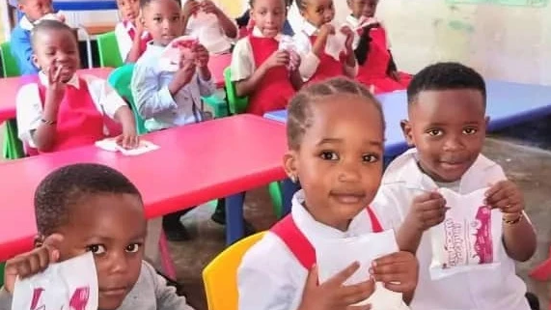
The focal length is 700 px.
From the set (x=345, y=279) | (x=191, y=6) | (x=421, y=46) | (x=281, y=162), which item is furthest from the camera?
(x=421, y=46)

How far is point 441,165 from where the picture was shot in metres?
1.72

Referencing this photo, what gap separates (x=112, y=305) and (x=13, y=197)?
826 millimetres

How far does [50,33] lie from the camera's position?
8.72ft

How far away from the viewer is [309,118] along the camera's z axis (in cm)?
140

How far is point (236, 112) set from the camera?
11.4 feet

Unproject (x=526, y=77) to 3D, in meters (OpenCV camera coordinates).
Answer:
(1.83, -0.56, 5.14)

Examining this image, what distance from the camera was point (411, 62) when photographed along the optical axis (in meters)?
5.83

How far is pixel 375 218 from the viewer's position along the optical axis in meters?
1.48

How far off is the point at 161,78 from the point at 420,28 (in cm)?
299

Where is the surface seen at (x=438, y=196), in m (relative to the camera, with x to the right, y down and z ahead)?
(0.35, 0.09, 1.50)

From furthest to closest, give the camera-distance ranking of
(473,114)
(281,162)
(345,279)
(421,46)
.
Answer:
(421,46) → (281,162) → (473,114) → (345,279)

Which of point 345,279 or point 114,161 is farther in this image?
point 114,161

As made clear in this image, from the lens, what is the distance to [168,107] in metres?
3.28

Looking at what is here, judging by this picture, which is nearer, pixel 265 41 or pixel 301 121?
pixel 301 121

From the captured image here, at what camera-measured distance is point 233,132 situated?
2.59 m

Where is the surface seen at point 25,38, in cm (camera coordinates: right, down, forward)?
(-160, -74, 445)

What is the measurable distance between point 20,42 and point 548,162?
3.62 meters

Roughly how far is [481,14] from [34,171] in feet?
13.3

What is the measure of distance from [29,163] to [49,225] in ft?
3.46

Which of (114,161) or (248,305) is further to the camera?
(114,161)

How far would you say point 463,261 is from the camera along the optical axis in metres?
1.59

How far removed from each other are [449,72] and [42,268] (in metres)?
1.13
